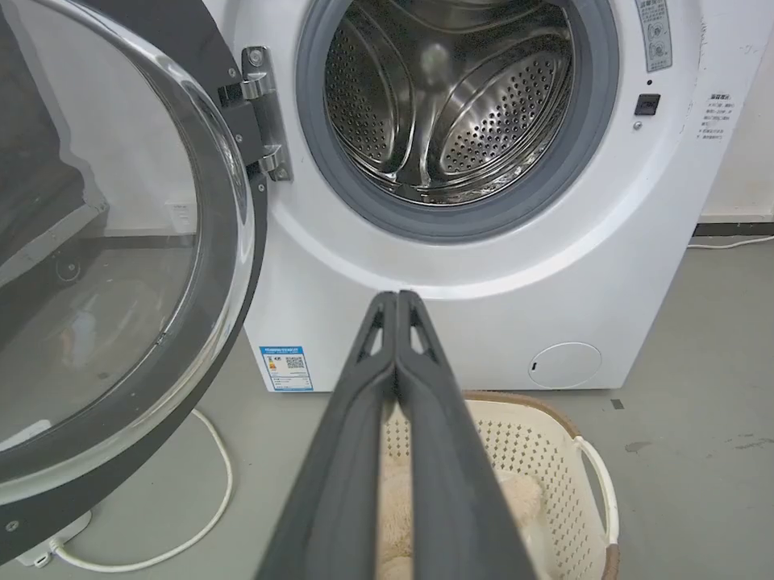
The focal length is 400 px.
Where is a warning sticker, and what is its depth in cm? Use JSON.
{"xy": [283, 357], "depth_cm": 62.5}
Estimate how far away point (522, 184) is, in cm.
48.5
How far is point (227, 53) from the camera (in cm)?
34.9
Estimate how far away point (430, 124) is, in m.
0.777
